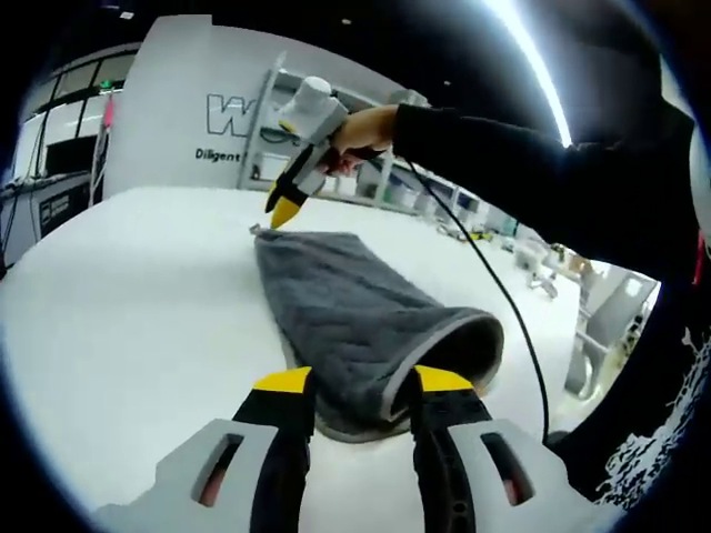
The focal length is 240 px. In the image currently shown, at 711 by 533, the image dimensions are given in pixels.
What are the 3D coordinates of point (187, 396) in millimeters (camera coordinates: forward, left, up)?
(100, 108, -82)

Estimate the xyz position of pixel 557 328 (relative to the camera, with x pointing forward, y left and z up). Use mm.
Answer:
(354, -416, -131)

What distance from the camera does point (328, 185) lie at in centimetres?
253.1

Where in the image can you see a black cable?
(510, 298)

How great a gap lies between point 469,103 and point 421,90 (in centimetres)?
80.7

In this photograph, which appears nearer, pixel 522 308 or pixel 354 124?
pixel 354 124

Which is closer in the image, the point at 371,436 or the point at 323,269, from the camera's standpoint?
the point at 371,436

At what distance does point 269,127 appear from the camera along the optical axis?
1.752 m

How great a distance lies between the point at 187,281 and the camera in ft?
0.694

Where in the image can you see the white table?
(133, 300)

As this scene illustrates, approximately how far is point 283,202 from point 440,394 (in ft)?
0.902

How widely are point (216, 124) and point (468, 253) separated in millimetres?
2585

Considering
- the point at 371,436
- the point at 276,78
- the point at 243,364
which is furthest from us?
the point at 276,78

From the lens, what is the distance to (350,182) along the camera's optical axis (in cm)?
264.6

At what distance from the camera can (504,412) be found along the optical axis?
5.79 inches

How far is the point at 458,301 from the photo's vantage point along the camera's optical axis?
36.7 cm

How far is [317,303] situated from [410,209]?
3.104 meters

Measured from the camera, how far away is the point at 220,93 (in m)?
1.652

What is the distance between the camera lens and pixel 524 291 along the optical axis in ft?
1.830

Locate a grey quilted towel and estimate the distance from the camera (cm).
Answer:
(350, 311), 19.0 cm
